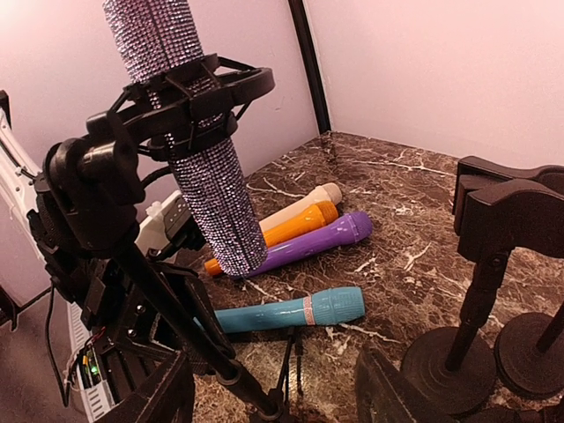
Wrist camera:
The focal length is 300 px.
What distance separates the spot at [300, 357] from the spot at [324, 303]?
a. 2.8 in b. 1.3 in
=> a
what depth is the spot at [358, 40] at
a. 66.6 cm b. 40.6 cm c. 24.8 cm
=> a
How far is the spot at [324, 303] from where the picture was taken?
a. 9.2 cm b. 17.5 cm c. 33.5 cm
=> c
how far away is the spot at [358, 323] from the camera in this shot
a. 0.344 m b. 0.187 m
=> a
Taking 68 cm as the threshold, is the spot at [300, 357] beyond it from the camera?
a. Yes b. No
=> b
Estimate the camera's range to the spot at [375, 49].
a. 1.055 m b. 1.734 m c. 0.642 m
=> c
